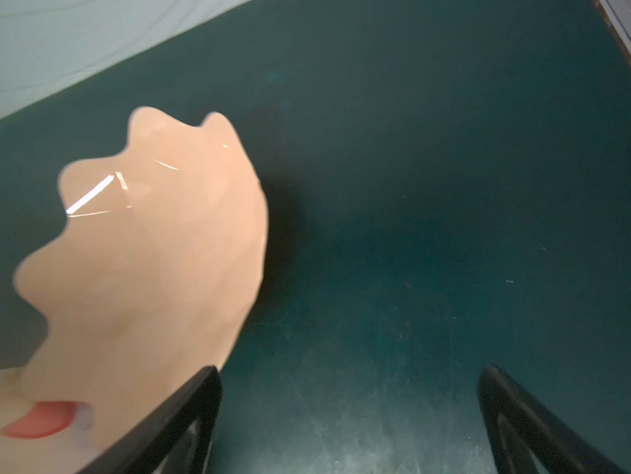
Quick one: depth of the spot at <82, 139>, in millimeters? 437 mm.
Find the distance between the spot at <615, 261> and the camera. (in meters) 0.164 m.
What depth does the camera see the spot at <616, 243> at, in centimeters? 16.5 cm.
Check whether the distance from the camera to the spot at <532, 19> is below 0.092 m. Nope.
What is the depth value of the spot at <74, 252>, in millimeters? 314 mm.
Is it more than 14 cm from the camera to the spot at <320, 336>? Yep.
